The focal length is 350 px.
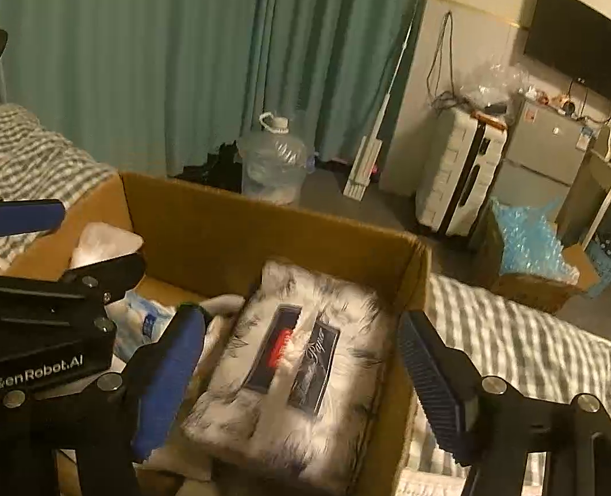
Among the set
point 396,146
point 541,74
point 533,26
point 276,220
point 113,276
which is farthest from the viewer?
point 396,146

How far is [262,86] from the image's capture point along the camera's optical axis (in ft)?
6.372

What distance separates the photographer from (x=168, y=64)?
4.110 ft

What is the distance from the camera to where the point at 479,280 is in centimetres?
138.0

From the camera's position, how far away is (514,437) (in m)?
0.060

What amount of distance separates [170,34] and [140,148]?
0.499 meters

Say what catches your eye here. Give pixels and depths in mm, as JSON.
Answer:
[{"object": "floral tissue pack", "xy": [298, 368], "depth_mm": 164}]

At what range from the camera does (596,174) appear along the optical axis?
135.4cm

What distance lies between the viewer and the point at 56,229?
0.181 m

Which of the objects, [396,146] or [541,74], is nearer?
[541,74]

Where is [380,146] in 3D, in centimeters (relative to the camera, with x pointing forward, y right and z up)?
(183.2, 40.9, 54.7)

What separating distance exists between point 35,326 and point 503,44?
2.009 meters

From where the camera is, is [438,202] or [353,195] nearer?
[438,202]

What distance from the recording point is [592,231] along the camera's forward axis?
4.397ft

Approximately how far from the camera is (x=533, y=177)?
1.359m

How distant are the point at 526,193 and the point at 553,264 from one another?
45.6 centimetres

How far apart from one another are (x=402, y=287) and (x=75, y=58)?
1.165 metres

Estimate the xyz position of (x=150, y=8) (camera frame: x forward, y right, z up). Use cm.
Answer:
(100.1, -58.0, 87.9)
